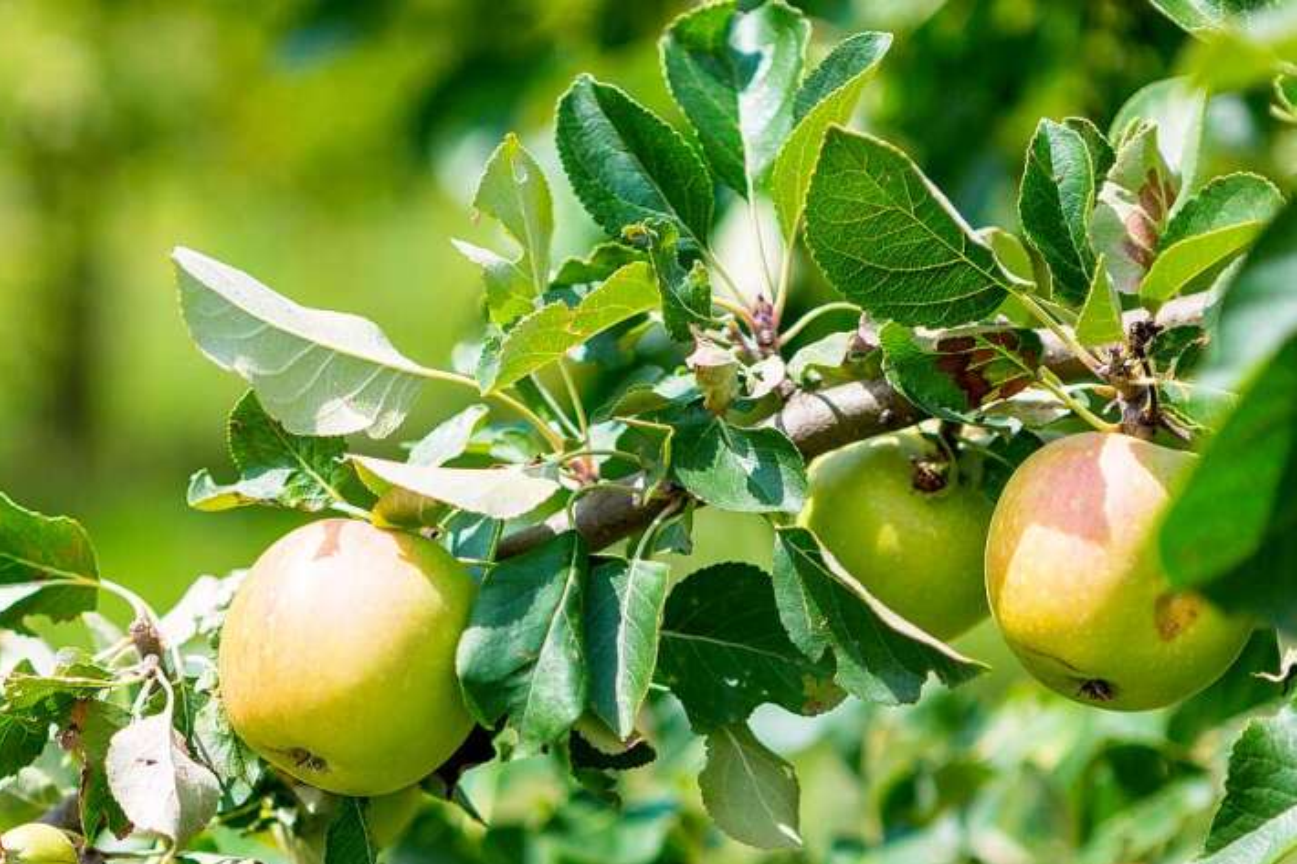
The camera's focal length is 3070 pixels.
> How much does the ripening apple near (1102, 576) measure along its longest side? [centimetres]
6.7
